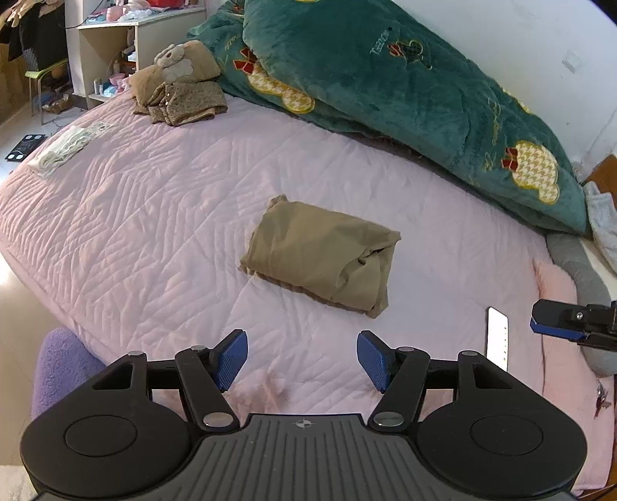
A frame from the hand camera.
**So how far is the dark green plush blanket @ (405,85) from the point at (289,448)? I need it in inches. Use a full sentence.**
The real-world distance between the dark green plush blanket @ (405,85) and the point at (289,448) is approximately 33.2in.

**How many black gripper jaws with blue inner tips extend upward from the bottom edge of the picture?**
Two

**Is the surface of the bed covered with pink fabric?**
Yes, it is.

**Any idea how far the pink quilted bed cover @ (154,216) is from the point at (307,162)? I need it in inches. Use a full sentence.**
As the crow flies, the pink quilted bed cover @ (154,216) to the point at (307,162) is 14.9in.

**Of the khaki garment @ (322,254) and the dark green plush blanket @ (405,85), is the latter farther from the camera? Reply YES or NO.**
YES

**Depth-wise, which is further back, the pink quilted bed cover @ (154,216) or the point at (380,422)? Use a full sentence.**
Of the pink quilted bed cover @ (154,216) and the point at (380,422), the one farther from the camera is the pink quilted bed cover @ (154,216).

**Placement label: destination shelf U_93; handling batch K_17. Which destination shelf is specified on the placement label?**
The destination shelf specified is U_93.

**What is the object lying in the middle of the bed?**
A folded khaki cloth item

